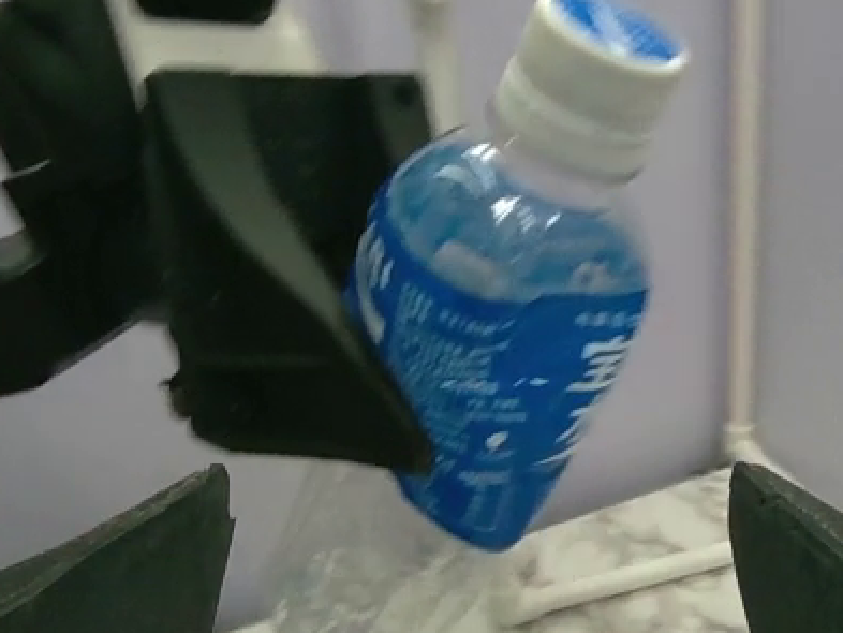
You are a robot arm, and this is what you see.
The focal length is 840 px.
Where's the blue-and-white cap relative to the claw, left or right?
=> right
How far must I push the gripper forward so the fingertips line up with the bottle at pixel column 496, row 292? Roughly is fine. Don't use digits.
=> three centimetres
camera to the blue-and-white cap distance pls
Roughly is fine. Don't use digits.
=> fifteen centimetres
